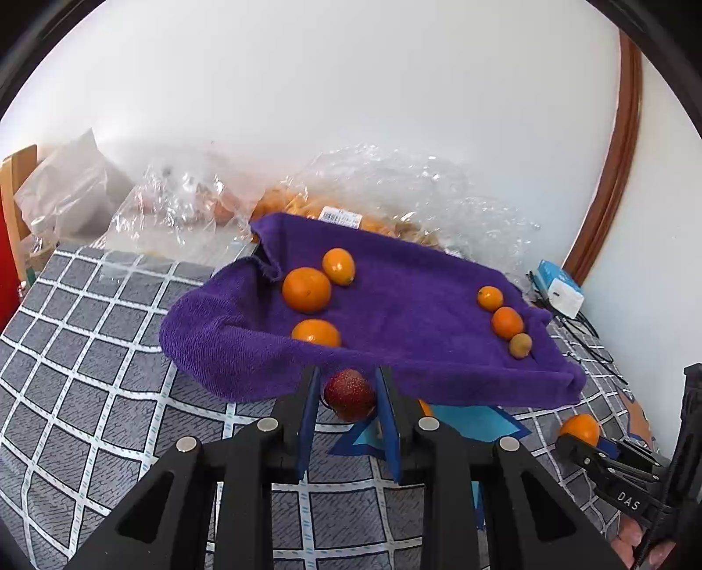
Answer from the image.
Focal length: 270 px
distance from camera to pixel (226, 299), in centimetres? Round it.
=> 16
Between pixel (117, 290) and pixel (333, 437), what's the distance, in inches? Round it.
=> 9
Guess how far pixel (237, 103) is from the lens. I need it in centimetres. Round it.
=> 33
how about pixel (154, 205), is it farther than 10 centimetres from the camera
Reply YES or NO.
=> YES
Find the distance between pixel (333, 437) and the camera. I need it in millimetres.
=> 148
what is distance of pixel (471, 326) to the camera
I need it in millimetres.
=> 276
